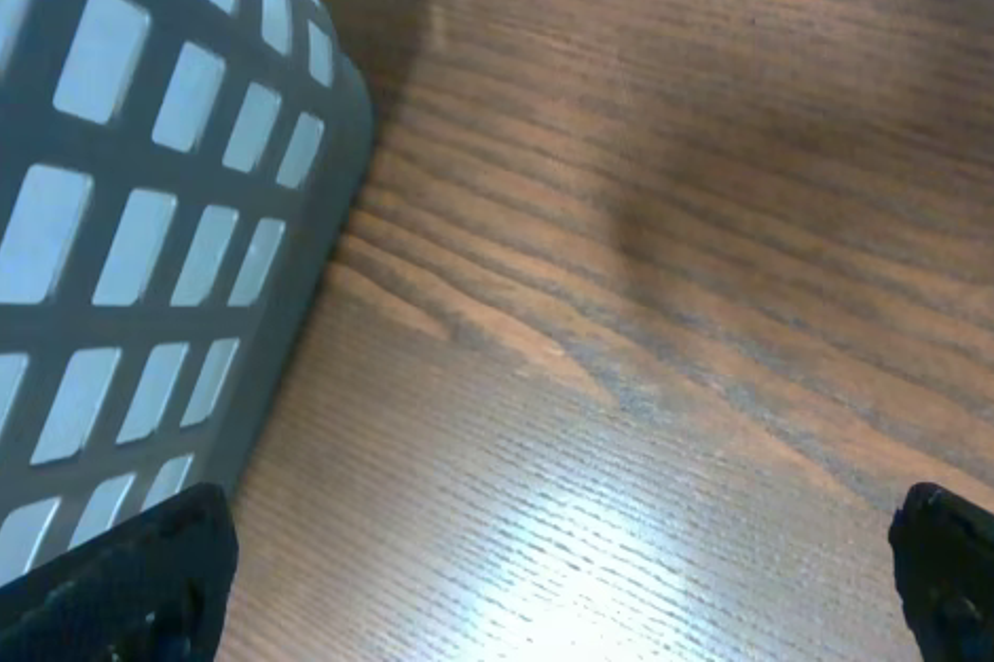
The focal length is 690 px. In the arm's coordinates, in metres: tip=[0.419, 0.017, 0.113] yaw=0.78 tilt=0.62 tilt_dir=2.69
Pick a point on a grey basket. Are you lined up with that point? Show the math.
Grey basket: pixel (125, 130)
Going straight down, the gripper lands at: (639, 440)
Error right in the image ≈ -0.082 m
Error up in the image ≈ 0.064 m
Image right, in the arm's axes = (cos(yaw), sin(yaw)) = (cos(0.78), sin(0.78)) = (0.711, 0.703)
Image up, in the arm's axes = (-sin(yaw), cos(yaw)) = (-0.703, 0.711)
Move = error right × image right + error up × image up = -0.082 × (0.711, 0.703) + 0.064 × (-0.703, 0.711) = (-0.103, -0.012) m
New position = tip + move = (0.419, 0.017) + (-0.103, -0.012) = (0.316, 0.005) m
Length of the move = √((-0.103)² + (-0.012)²) = 0.104 m
Lined up (within 0.02 m)? 0.104 ≥ 0.02, so no
